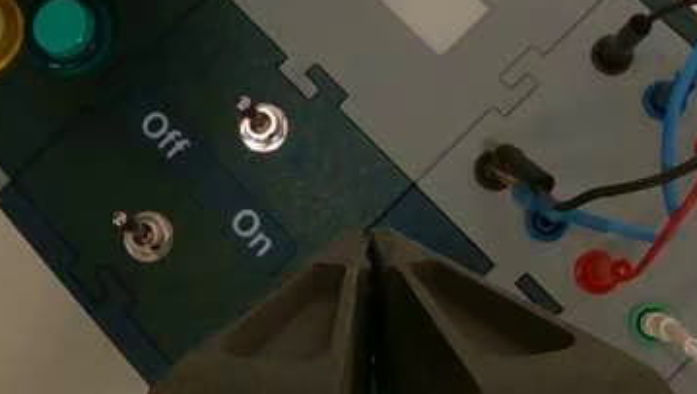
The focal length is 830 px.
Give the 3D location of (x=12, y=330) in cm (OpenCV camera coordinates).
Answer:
(-14.5, 5.8, 35.7)

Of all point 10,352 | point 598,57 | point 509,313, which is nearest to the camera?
point 509,313

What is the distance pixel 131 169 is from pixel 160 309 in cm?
4.8

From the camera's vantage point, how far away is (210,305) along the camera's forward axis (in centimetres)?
27.4

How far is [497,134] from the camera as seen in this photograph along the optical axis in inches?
10.82

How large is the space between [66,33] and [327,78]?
91mm

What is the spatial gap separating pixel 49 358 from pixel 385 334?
268mm

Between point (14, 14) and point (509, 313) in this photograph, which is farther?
point (14, 14)

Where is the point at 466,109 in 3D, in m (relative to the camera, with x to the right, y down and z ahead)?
(0.039, -0.030, 0.276)

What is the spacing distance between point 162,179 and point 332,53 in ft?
0.238

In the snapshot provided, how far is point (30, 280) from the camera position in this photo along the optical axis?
14.09 inches

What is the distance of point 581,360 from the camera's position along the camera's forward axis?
0.088 meters

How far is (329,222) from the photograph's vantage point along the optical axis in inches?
10.81

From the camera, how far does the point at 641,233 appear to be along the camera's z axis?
261mm

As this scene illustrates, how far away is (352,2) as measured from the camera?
282 millimetres

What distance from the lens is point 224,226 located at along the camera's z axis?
276 mm

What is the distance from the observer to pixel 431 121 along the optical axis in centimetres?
27.6

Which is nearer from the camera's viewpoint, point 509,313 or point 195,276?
point 509,313

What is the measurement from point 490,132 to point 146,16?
126 millimetres

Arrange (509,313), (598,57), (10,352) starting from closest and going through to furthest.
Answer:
(509,313) < (598,57) < (10,352)

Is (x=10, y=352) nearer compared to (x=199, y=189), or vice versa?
(x=199, y=189)

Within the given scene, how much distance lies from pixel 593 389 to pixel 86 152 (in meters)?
0.232

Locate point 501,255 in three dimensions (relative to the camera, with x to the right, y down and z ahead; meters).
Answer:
(0.049, 0.018, 0.270)
